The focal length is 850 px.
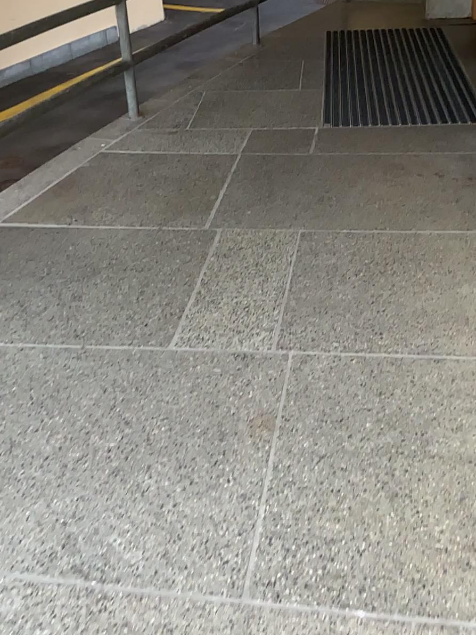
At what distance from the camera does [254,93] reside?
384 centimetres

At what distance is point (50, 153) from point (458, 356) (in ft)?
6.13

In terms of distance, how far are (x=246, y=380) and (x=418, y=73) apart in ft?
8.82

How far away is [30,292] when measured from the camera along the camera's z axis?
2.26 m

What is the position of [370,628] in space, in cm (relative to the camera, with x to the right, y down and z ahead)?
(20, 46, 124)

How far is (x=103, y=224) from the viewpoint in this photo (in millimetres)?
2642

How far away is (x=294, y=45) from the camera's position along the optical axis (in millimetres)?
4635

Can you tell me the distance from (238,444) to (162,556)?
31cm

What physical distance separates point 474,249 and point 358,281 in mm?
384

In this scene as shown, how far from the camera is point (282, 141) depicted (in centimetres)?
325

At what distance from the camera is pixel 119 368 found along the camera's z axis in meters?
1.91

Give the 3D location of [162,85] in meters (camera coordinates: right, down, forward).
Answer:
(-0.35, -1.08, 4.01)

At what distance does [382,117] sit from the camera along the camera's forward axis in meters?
3.45

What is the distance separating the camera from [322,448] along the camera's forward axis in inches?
63.7

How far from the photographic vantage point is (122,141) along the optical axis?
3348 millimetres

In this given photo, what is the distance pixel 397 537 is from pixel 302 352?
0.60 meters

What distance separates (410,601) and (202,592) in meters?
0.32

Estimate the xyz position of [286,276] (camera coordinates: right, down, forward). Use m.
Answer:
(0.13, -0.11, 2.26)
